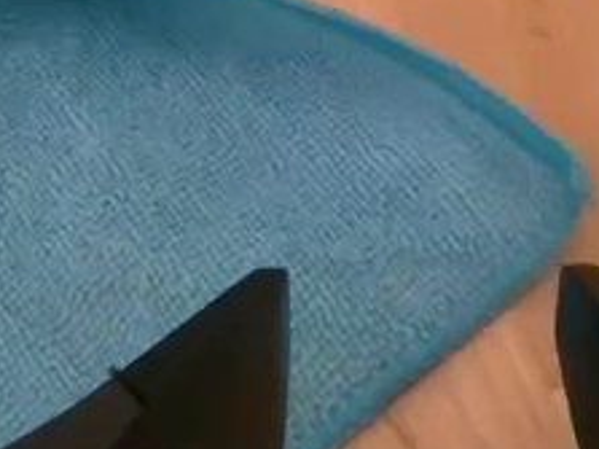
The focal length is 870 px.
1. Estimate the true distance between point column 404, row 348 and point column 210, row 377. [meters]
Around 0.071 m.
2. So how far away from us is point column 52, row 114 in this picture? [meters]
The depth is 0.171 m.
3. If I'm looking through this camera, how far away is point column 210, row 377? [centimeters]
Point column 210, row 377 sits about 7.6 cm away.
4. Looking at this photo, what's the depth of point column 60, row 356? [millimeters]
Around 151 mm.
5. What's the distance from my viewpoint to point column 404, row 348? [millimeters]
The camera is 142 mm from point column 404, row 348.
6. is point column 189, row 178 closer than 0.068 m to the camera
no
